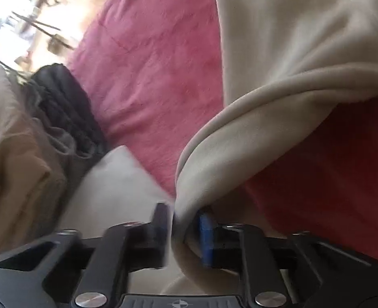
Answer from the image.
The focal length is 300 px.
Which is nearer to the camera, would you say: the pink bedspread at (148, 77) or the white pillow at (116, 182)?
It's the white pillow.

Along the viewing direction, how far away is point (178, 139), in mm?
Estimated at 291 millimeters.

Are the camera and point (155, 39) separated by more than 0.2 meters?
Yes

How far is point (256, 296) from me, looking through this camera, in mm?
Maybe 63 millimeters.

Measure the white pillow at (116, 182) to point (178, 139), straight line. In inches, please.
My estimate is 2.8 inches.

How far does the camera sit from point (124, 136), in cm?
Roughly 33.6 centimeters.

